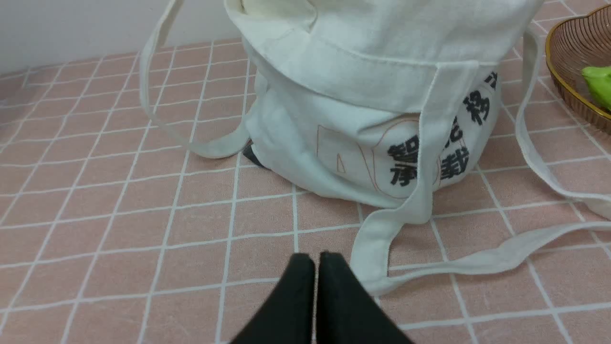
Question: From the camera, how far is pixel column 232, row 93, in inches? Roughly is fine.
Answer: That's 17 in.

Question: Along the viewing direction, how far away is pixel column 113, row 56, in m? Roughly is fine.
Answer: Its depth is about 0.51 m.

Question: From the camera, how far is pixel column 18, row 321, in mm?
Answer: The camera is 262 mm from pixel column 18, row 321.

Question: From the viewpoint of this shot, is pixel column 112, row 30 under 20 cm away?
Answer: Nope.

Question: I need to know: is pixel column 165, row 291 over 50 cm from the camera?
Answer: Nope.

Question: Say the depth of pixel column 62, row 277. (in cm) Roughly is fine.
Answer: I'd estimate 28 cm.

